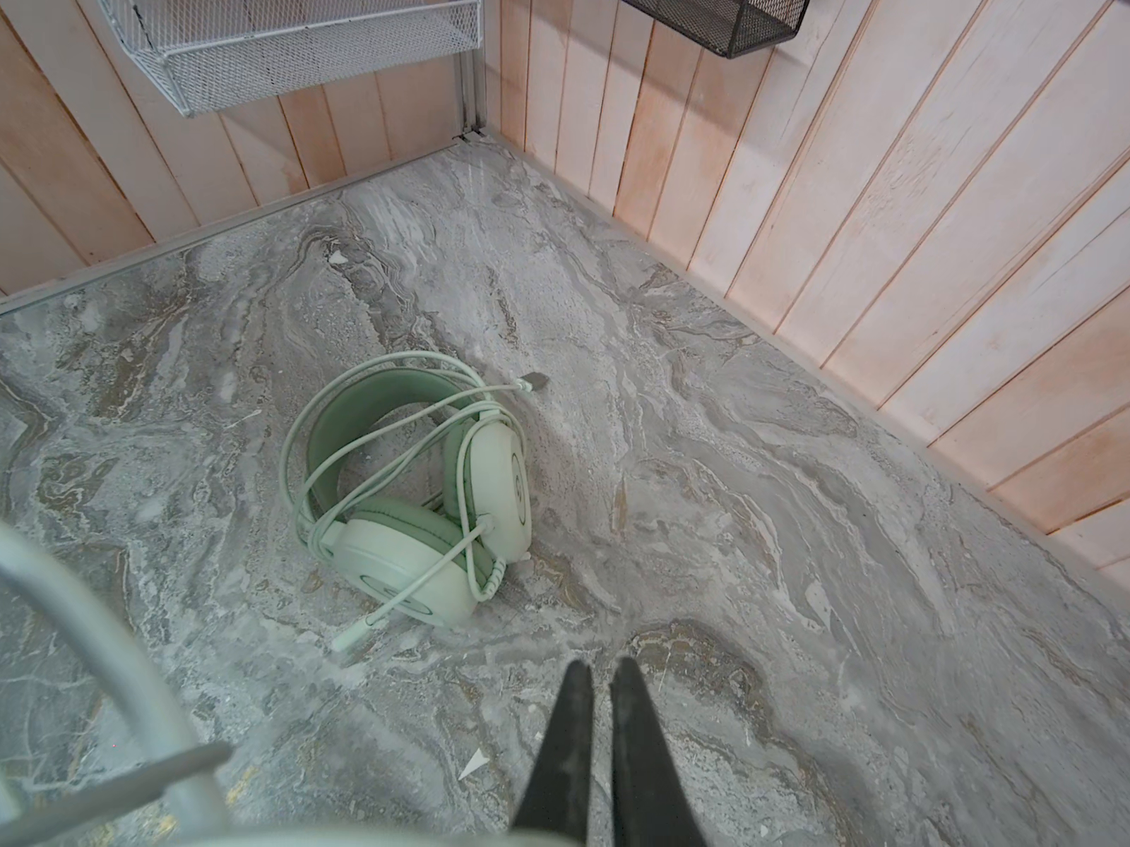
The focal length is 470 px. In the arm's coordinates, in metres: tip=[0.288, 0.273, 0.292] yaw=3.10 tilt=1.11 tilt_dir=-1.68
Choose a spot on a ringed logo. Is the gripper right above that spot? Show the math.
Ringed logo: pixel (518, 481)
Spot straight below the gripper: (593, 684)
Offset right in the picture ≈ -0.026 m
Offset up in the picture ≈ 0.150 m
Picture right, in the arm's axes = (cos(yaw), sin(yaw)) = (cos(3.10), sin(3.10)) = (-0.999, 0.042)
Picture up, in the arm's axes = (-sin(yaw), cos(yaw)) = (-0.042, -0.999)
Move = offset right · picture right + offset up · picture up = -0.026 · (-0.999, 0.042) + 0.150 · (-0.042, -0.999) = (0.020, -0.151) m
Goal = tip + move = (0.288, 0.273) + (0.020, -0.151) = (0.308, 0.122) m
Distance to move = √(0.020² + (-0.151)²) = 0.152 m
Lined up (within 0.02 m)? 0.152 ≥ 0.02, so no
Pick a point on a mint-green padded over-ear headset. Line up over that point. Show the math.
Mint-green padded over-ear headset: pixel (402, 549)
Spot straight below the gripper: (593, 684)
Offset right in the picture ≈ -0.089 m
Offset up in the picture ≈ 0.091 m
Picture right, in the arm's axes = (cos(yaw), sin(yaw)) = (cos(3.10), sin(3.10)) = (-0.999, 0.042)
Picture up, in the arm's axes = (-sin(yaw), cos(yaw)) = (-0.042, -0.999)
Move = offset right · picture right + offset up · picture up = -0.089 · (-0.999, 0.042) + 0.091 · (-0.042, -0.999) = (0.085, -0.095) m
Goal = tip + move = (0.288, 0.273) + (0.085, -0.095) = (0.373, 0.178) m
Distance to move = √(0.085² + (-0.095)²) = 0.127 m
Already lined up (within 0.02 m)? 0.127 ≥ 0.02, so no
